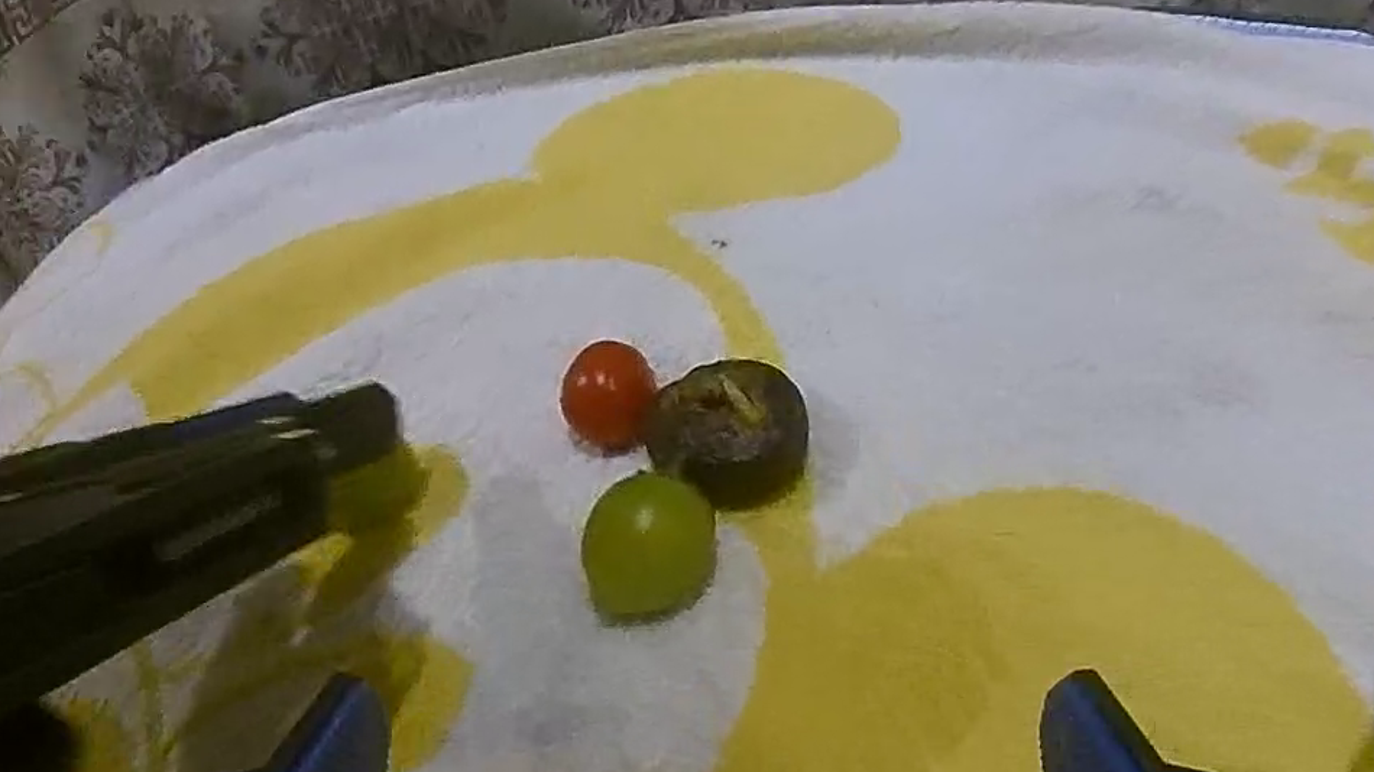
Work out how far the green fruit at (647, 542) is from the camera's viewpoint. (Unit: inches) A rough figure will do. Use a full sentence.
Seen from the camera, the green fruit at (647, 542) lies at a depth of 7 inches.
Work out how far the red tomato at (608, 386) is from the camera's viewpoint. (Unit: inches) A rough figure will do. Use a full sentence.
Seen from the camera, the red tomato at (608, 386) lies at a depth of 9 inches.
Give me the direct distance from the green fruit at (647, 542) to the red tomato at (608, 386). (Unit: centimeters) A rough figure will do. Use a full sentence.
Measured in 3D, the distance from the green fruit at (647, 542) to the red tomato at (608, 386) is 5 centimeters.
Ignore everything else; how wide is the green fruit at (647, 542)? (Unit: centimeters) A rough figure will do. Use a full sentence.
The estimated width of the green fruit at (647, 542) is 3 centimeters.
